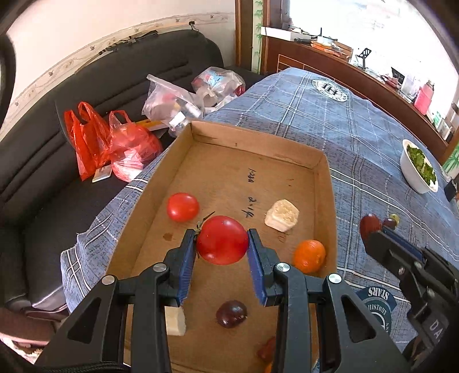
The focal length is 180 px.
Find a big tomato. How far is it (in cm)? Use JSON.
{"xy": [222, 240], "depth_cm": 10.3}
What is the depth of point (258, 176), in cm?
23.5
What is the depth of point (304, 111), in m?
0.34
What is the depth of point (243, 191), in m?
0.22
